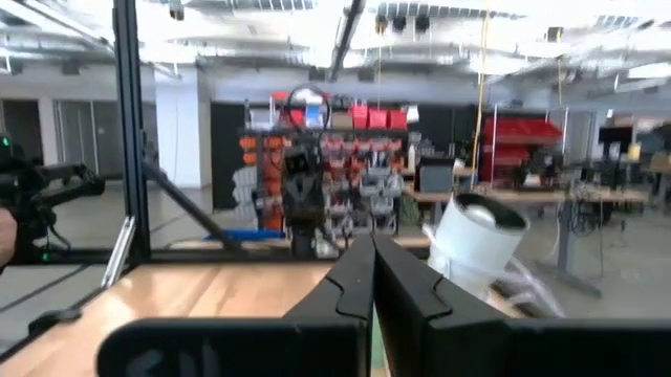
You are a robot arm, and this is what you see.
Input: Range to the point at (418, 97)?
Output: 4989 millimeters
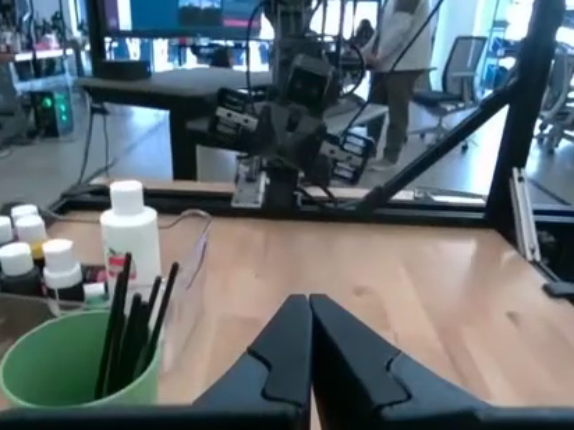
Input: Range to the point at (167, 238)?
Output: 684 millimeters
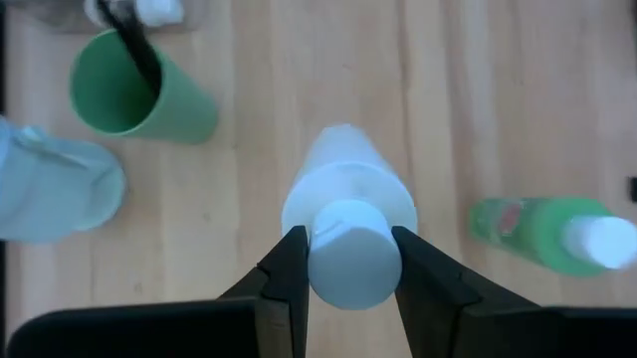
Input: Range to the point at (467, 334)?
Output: 57 millimeters
